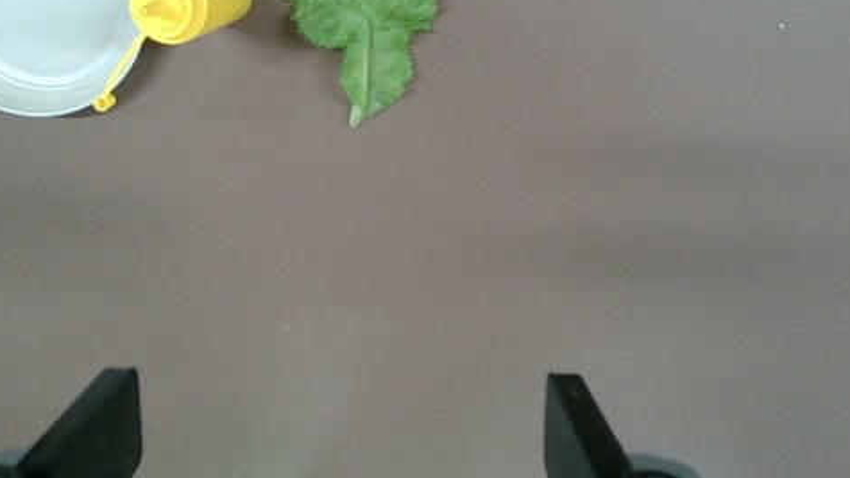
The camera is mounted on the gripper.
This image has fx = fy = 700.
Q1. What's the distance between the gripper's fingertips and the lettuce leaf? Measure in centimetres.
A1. 40.6

